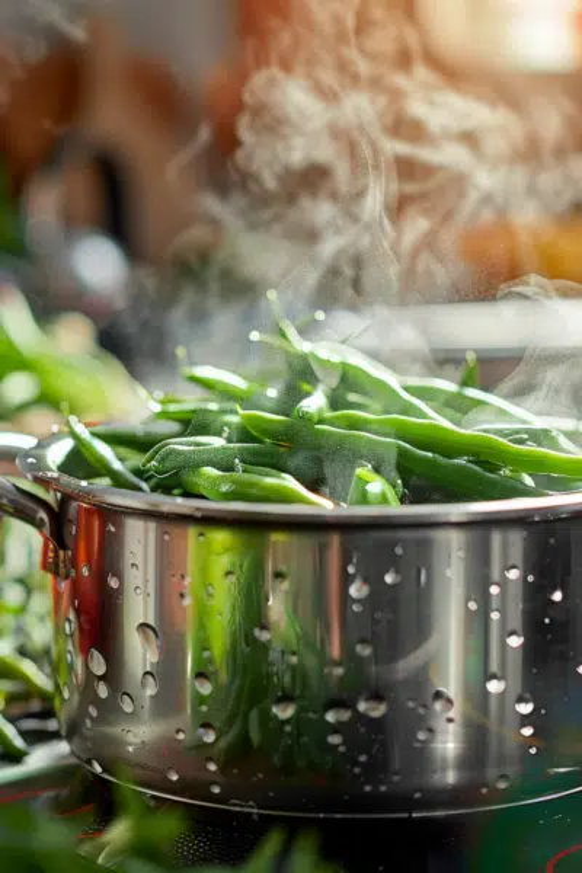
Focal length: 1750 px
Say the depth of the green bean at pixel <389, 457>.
~63.9 centimeters

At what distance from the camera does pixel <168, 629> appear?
~58.8 centimeters

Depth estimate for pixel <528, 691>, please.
~58.2 centimeters

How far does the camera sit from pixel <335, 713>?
~57.4 centimeters

